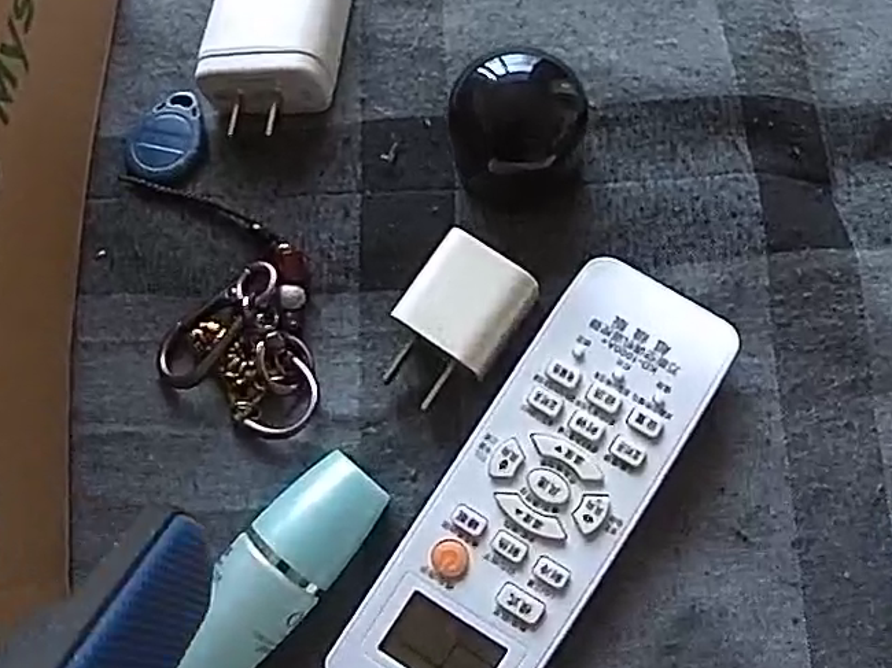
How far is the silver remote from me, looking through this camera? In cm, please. approximately 19.8 centimetres
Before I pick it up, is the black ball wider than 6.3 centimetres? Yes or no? no
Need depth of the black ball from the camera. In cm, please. approximately 21.4 centimetres
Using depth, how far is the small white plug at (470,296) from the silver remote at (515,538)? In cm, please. approximately 6.1 centimetres
